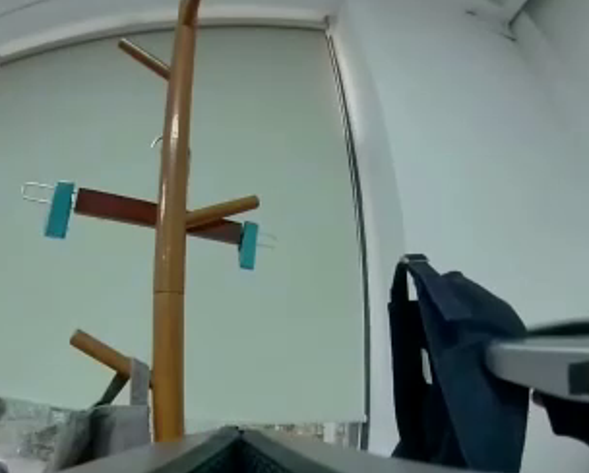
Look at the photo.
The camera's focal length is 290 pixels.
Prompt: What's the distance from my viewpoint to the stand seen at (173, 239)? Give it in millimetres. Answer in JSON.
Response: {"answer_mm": 281}

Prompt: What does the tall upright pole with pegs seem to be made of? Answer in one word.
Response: Wood

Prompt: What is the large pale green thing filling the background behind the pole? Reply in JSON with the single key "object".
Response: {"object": "window blind"}

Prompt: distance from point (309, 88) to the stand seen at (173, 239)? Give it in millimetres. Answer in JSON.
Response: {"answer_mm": 1084}

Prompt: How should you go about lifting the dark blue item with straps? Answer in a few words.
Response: Grip its top strap, lift gently

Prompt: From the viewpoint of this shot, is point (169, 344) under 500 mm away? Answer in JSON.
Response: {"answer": true}

